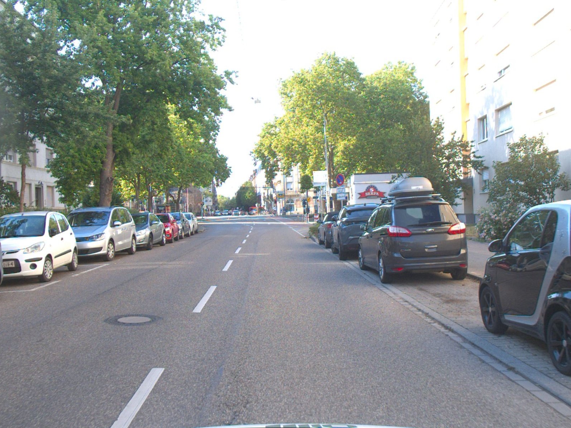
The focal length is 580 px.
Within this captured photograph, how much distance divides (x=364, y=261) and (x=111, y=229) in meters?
8.30

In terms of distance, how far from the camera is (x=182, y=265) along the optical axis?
52.2 feet

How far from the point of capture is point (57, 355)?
6.02m

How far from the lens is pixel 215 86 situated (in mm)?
33032

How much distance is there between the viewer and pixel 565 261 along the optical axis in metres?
5.39

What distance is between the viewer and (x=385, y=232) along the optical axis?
1205cm

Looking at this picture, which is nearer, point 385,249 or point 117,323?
point 117,323

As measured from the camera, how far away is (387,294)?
35.0 feet

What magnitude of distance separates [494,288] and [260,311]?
3.38 meters

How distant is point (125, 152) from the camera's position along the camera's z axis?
121 feet

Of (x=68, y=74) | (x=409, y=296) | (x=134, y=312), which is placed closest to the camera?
(x=134, y=312)

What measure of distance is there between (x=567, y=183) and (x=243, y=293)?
15150 millimetres

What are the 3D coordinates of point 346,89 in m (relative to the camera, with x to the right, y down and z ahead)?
(7.22, -14.05, 68.22)

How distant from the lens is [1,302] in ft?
32.4

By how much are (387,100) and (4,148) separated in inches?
2111

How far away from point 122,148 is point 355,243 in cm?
2170

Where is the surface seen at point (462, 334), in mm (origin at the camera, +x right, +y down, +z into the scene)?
(2219, 1443, 7256)

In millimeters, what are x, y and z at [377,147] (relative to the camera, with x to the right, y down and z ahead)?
(9860, -6828, 62179)

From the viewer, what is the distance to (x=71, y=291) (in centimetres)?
1091

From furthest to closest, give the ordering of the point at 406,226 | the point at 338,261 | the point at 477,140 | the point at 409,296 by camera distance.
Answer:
the point at 477,140
the point at 338,261
the point at 406,226
the point at 409,296

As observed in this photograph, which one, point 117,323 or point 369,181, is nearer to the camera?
point 117,323

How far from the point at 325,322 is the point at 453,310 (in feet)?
7.33

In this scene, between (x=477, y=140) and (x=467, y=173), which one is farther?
(x=467, y=173)
